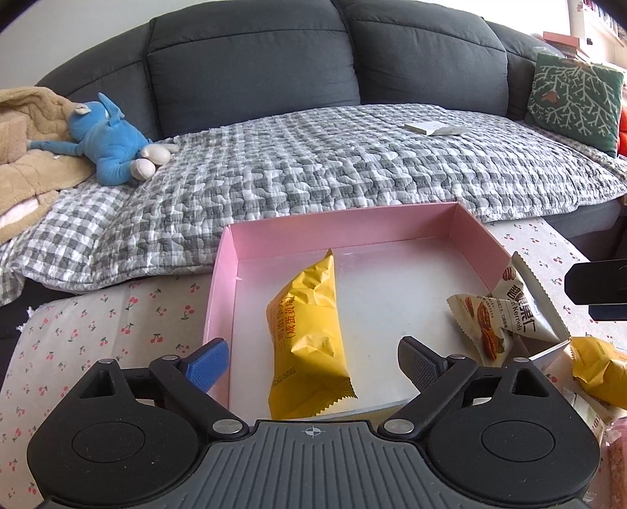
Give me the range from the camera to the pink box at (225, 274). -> ~24.9 cm.
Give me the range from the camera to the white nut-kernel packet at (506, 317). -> ~16.7 cm.
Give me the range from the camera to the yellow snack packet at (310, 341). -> ~15.9 cm.
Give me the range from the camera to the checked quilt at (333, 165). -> ~34.6 cm.
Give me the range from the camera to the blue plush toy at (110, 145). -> ~45.2 cm.
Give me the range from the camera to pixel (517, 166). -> ~35.2 cm.
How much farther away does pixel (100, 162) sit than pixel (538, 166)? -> ~8.9 cm.
